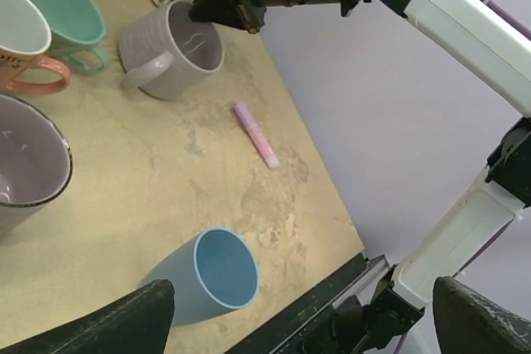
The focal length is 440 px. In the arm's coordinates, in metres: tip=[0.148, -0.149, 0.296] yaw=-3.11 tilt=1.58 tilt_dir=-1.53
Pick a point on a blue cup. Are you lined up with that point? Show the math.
Blue cup: at (211, 270)
Going straight down, the gripper lands: below the image
Gap right in the image ≈ 0.128 m
Gap up in the image ≈ 0.175 m
Image right, in the arm's axes = (cos(yaw), sin(yaw)) = (cos(-3.11), sin(-3.11)) = (-1.000, -0.032)
Image up, in the arm's axes = (-sin(yaw), cos(yaw)) = (0.032, -1.000)
Move = gap right × image right + gap up × image up = 0.128 × (-1.000, -0.032) + 0.175 × (0.032, -1.000) = (-0.122, -0.179) m
Goal = tip + move = (0.148, -0.149) + (-0.122, -0.179) = (0.026, -0.328) m
Distance to move = √((-0.122)² + (-0.179)²) = 0.217 m
Lined up (within 0.02 m)? 0.217 ≥ 0.02, so no
